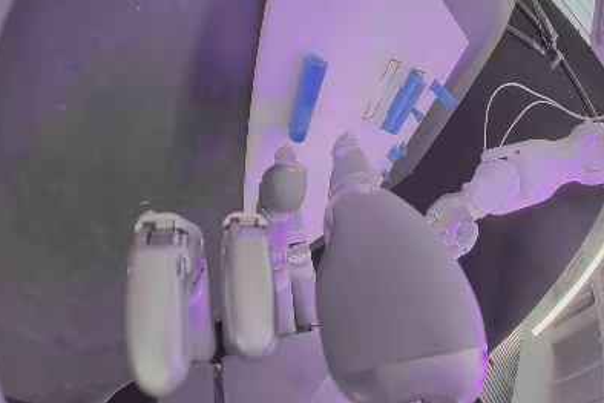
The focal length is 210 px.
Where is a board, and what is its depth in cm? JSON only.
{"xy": [367, 11], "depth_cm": 11.8}
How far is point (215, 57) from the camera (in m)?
0.08
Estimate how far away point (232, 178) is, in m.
0.15
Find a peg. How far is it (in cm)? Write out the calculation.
Location: (307, 95)
Opposite edges: (292, 140), (317, 57)
Size in pixels = sqrt((317 - 292)**2 + (140 - 57)**2) = 87 px
Real size ~ 5.1 cm
Distance from the camera = focal length * real size / size in pixels = 210 * 5.1 / 87 = 12.3 cm
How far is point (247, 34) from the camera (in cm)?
8.6
